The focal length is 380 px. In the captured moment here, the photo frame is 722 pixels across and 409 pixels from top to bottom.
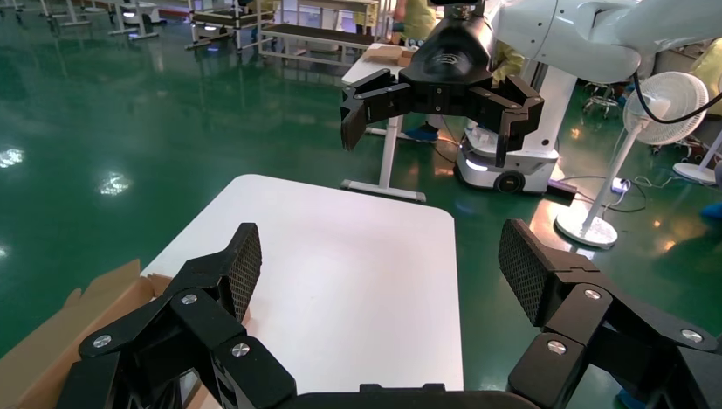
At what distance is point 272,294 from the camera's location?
687mm

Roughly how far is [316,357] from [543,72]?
6.261 ft

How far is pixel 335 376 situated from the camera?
1.840 feet

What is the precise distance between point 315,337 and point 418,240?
1.094 ft

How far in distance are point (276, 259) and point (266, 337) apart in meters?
0.185

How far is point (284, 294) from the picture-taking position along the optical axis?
68.9cm

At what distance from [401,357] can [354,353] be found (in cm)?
7.3

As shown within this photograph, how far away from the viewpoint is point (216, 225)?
834mm

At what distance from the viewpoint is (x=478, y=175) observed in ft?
7.433

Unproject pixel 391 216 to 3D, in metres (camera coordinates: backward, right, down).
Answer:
(-0.916, 0.073, 0.029)

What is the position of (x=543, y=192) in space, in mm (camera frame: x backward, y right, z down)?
(-2362, 1135, -73)

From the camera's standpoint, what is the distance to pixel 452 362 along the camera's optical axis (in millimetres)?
590

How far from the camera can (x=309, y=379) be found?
0.553m

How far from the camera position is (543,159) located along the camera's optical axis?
7.053 ft

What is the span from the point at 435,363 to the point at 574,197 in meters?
2.145

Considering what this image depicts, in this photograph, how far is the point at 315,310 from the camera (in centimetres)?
66.1

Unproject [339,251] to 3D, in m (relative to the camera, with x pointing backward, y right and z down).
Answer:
(-0.797, -0.046, 0.098)

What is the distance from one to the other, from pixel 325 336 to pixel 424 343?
0.164 m
